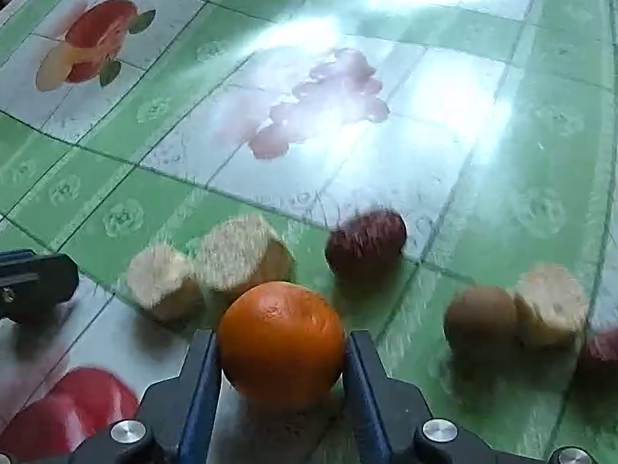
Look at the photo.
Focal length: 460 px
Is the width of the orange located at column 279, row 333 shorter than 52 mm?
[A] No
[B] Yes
B
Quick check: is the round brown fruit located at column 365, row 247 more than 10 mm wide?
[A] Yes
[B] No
A
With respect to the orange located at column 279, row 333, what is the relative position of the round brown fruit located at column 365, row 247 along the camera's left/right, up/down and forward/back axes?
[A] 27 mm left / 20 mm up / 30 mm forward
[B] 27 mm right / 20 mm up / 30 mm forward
B
